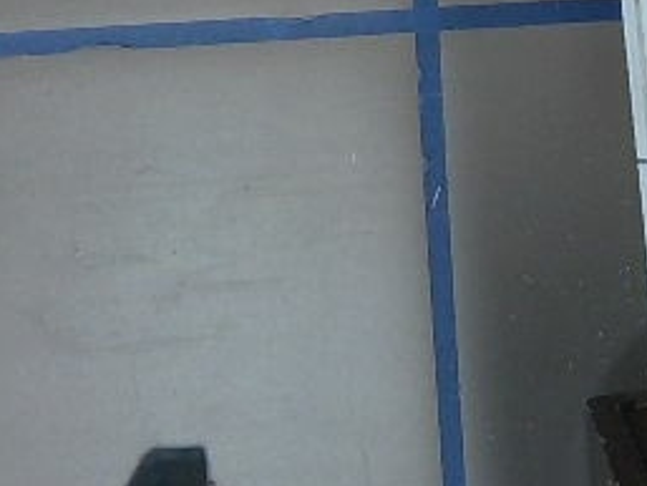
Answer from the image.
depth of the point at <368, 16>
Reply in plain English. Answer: The point at <368, 16> lies at roughly 47.3 cm from the camera.
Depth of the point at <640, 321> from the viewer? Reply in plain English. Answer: In camera coordinates, the point at <640, 321> has a depth of 48.5 cm.
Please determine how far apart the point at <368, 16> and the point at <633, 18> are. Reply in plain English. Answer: Measured point to point, the point at <368, 16> and the point at <633, 18> are 14.8 cm apart.
